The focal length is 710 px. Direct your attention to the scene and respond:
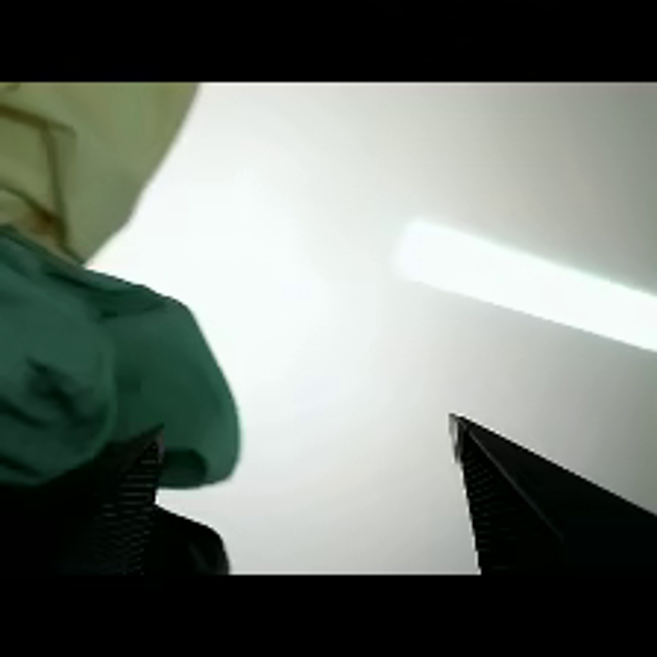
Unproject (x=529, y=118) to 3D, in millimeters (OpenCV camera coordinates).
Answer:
(117, -116, 369)

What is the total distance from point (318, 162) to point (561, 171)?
0.13m

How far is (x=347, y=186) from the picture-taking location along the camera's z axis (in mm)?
363

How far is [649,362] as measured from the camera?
14.99 inches

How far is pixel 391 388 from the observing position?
370 millimetres

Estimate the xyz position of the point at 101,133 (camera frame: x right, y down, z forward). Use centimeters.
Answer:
(-8.8, -8.9, 30.1)

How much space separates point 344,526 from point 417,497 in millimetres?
42

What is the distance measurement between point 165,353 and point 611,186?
0.817 feet

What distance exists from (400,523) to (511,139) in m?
0.21

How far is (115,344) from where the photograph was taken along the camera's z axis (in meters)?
0.30

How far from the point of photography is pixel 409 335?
370 millimetres

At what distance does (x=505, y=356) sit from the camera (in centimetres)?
37.4

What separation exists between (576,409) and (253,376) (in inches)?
6.84

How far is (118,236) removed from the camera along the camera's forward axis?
354 mm

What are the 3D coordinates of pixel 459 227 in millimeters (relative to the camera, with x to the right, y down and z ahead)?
(80, -59, 369)

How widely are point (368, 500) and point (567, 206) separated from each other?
0.616 feet

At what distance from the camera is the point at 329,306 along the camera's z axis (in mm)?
365

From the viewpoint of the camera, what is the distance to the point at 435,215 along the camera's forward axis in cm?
36.7
